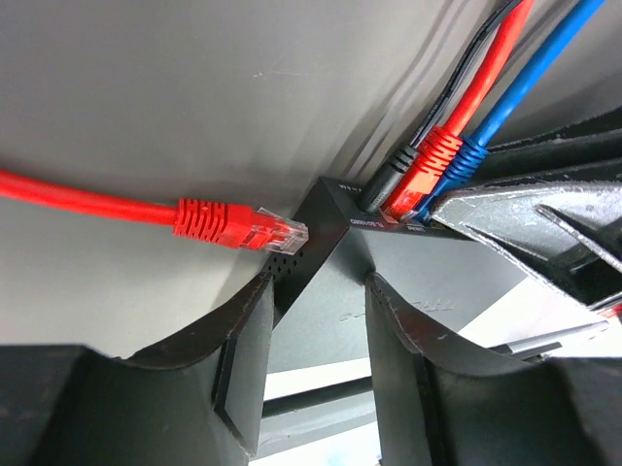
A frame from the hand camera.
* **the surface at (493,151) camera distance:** 14.8 cm
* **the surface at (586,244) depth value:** 13.2 cm
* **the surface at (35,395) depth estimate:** 3.1 cm
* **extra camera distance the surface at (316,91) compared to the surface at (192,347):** 3.0 cm
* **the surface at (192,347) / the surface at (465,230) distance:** 10.7 cm
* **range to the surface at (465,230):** 14.3 cm
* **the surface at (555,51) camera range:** 11.7 cm
